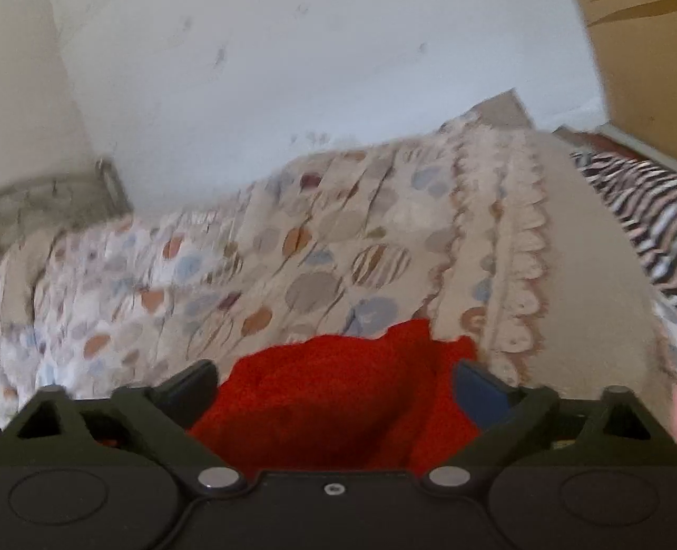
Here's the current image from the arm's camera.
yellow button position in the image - yellow button not found
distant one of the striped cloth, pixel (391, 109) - pixel (391, 109)
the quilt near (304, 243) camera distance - 58.6cm
